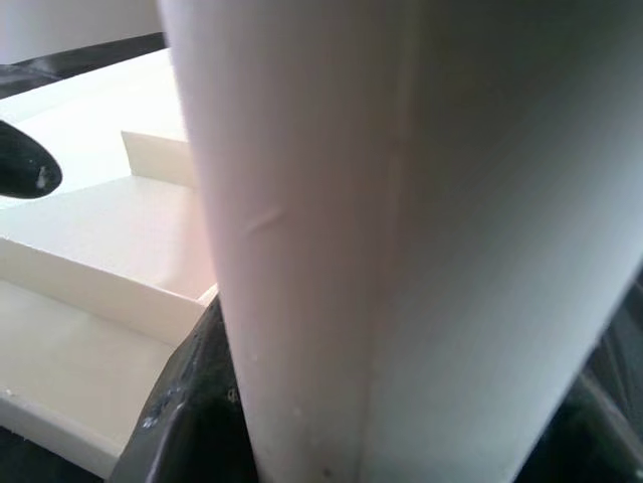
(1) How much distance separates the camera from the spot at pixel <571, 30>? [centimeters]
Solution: I'd say 3.6 cm.
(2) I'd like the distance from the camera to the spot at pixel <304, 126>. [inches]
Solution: About 1.7 in from the camera.
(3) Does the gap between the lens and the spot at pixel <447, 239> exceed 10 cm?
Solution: no
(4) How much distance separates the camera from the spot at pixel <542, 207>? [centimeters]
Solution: Roughly 4.5 cm from the viewpoint.
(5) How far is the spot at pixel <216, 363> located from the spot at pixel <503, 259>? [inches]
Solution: Looks like 1.7 in.
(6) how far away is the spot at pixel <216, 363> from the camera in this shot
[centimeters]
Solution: The camera is 6.2 cm from the spot at pixel <216, 363>.
